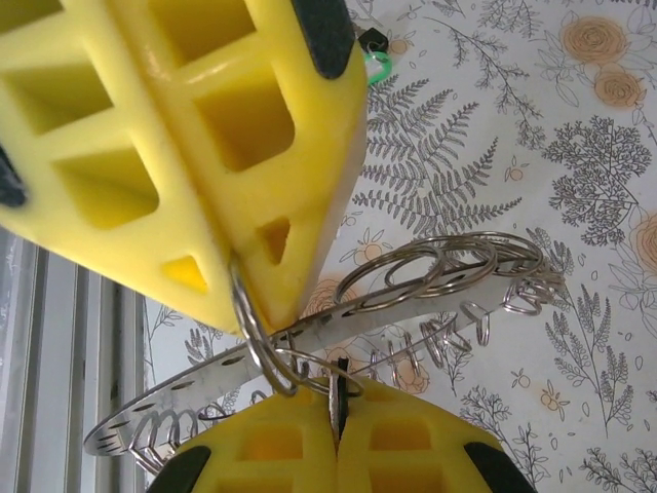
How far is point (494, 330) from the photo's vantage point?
0.216m

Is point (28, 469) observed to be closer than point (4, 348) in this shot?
Yes

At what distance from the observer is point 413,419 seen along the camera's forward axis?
0.233 feet

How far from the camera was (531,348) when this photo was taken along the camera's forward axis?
0.692 feet

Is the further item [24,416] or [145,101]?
[24,416]

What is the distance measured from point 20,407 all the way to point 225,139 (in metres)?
0.273

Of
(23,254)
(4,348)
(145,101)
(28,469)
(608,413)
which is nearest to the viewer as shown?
(145,101)

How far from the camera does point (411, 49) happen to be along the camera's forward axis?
28.3 cm

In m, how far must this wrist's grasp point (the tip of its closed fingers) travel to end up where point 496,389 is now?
0.147

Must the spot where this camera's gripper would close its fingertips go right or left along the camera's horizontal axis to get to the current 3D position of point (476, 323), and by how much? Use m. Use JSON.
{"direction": "right", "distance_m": 0.076}

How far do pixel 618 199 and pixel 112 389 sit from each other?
12.54 inches

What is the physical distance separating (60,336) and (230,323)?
253mm

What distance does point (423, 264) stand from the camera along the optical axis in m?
0.235

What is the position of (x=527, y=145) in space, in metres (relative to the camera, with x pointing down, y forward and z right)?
(-0.063, 0.248, 0.122)

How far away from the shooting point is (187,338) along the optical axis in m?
0.237

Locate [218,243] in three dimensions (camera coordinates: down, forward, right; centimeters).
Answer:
(0.0, 5.1, -1.5)

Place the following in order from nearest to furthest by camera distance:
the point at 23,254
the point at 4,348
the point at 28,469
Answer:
1. the point at 28,469
2. the point at 4,348
3. the point at 23,254

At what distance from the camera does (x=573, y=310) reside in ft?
0.703

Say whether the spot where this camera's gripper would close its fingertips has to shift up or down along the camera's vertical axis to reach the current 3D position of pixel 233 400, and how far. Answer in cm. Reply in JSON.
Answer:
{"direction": "down", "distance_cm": 5.0}

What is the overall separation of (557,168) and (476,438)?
0.737ft

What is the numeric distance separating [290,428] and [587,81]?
29.0 centimetres

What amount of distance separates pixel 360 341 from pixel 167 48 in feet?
0.642

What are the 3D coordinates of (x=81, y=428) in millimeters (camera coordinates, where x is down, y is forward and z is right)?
(105, 229, -144)

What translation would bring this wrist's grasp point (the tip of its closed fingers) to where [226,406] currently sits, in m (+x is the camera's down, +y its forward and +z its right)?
(0.053, 0.128, -0.060)

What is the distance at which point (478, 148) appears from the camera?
0.252 meters

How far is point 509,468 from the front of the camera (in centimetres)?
5.6
